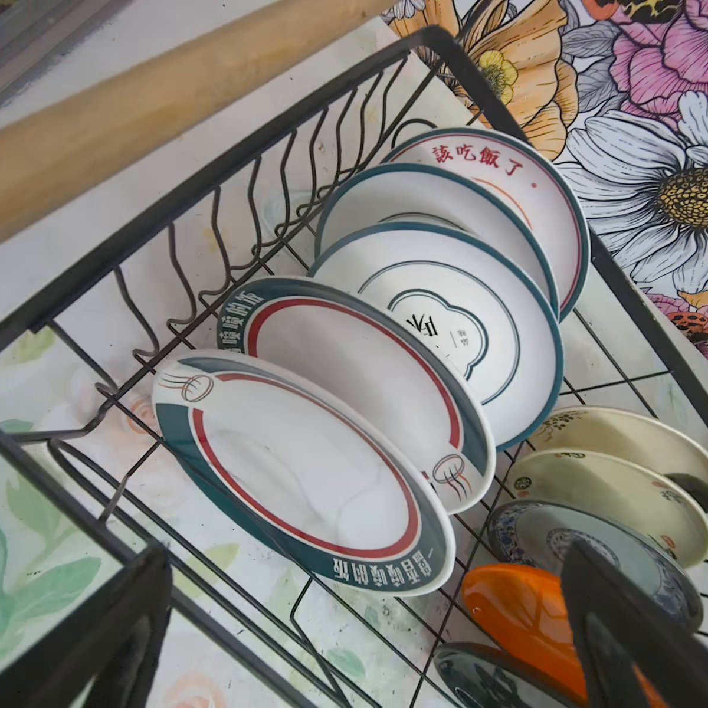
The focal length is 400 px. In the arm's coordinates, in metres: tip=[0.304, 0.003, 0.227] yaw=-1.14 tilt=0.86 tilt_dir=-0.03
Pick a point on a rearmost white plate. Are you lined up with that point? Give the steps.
Rearmost white plate: at (485, 157)
Spot straight below the gripper: (233, 507)
Gap right in the image ≈ 0.134 m
Gap up in the image ≈ 0.216 m
Image right, in the arm's axes = (cos(yaw), sin(yaw)) = (cos(-1.14), sin(-1.14)) = (0.418, -0.909)
Image up, in the arm's axes = (-sin(yaw), cos(yaw)) = (0.909, 0.418)
Move = gap right * image right + gap up * image up = 0.134 * (0.418, -0.909) + 0.216 * (0.909, 0.418) = (0.252, -0.032) m
Target = tip + move = (0.304, 0.003) + (0.252, -0.032) = (0.556, -0.029) m
Length of the move = sqrt(0.252^2 + (-0.032)^2) = 0.254 m
Lined up (within 0.02 m)? 0.254 >= 0.02, so no
